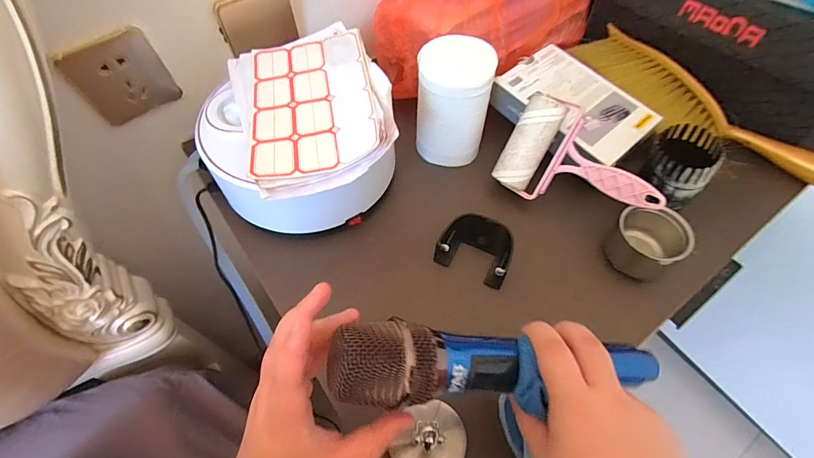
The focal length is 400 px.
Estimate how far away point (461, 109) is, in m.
0.412
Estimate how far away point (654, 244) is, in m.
0.378
